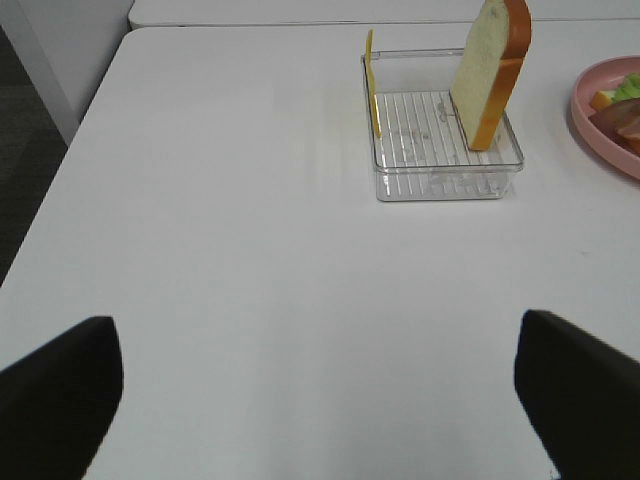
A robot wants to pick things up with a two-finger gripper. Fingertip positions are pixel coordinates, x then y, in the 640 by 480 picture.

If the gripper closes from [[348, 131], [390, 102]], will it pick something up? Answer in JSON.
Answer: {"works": true}

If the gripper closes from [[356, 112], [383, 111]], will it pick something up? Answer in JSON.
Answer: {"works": true}

